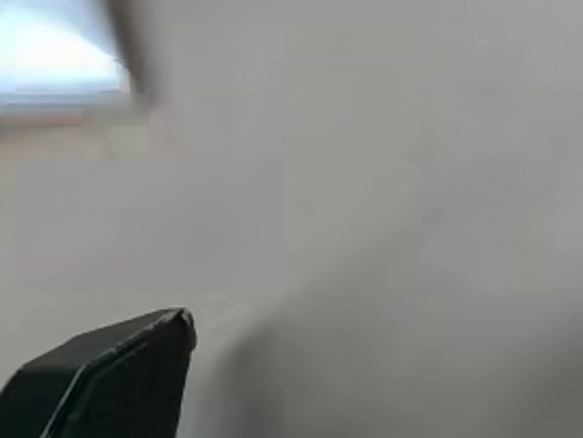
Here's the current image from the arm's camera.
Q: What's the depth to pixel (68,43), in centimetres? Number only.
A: 14.6
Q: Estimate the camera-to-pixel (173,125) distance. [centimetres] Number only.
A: 14.2
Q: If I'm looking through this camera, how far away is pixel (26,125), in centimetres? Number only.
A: 15.1
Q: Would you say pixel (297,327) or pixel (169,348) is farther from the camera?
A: pixel (297,327)
